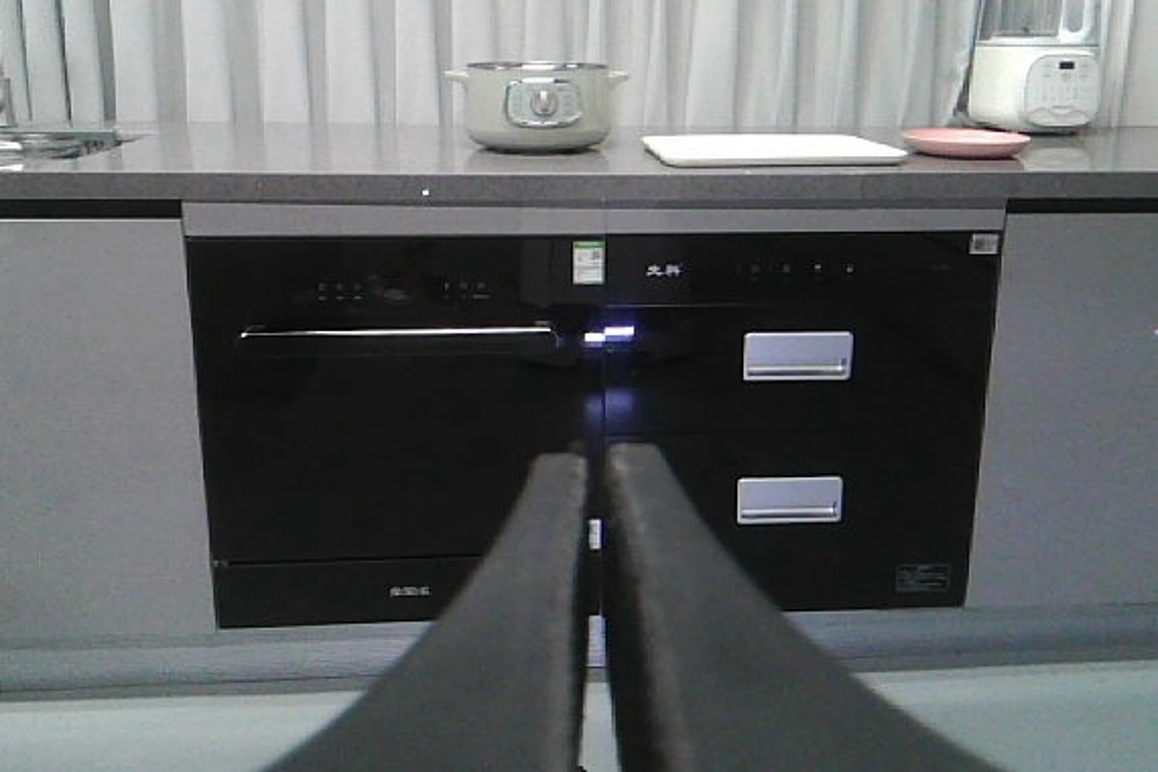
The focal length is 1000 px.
[request] Is the width of the oven located at [391, 409] above 40 cm?
[reply] yes
[request] Camera-to-lidded pot located at [535, 104] range? In centimetres, please.
[reply] 152 cm
[request] Is the white blender located at [1037, 33] nearer the camera than the oven located at [391, 409], or is it the reverse?
[reply] the oven
[request] distance from camera to the pink plate located at [968, 143]? In centimetres, please.
[reply] 155 cm
